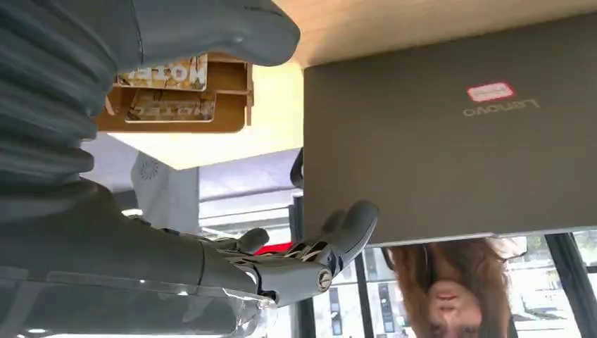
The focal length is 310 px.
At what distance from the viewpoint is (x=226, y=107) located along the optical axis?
9.85 inches

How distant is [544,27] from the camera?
12.91 inches

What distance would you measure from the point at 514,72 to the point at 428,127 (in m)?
0.110

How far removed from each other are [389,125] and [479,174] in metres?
0.089

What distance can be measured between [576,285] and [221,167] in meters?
3.367

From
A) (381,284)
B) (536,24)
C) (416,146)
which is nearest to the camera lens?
(416,146)

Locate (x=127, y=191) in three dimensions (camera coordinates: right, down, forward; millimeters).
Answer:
(-1847, 214, 3266)

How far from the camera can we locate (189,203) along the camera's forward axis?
141.5cm

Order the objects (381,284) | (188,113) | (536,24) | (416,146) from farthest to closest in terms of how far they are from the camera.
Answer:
(381,284) → (536,24) → (416,146) → (188,113)

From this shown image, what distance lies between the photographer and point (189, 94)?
22.1cm

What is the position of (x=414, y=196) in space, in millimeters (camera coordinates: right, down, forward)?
(87, 19, 230)

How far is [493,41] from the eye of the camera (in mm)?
334

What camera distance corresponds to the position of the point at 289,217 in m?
3.860

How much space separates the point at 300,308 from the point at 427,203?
3.476 m

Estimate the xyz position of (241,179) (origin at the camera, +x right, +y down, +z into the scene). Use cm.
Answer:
(-61.8, 8.4, 325.7)

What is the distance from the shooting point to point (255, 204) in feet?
12.578

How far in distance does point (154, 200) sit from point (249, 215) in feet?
9.213

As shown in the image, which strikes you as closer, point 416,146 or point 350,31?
point 416,146

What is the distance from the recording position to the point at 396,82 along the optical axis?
32.8cm

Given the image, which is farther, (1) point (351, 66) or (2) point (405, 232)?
(1) point (351, 66)

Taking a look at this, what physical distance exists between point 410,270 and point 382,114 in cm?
59.1

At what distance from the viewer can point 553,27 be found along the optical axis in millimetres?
324

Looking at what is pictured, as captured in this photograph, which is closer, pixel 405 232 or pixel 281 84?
pixel 405 232
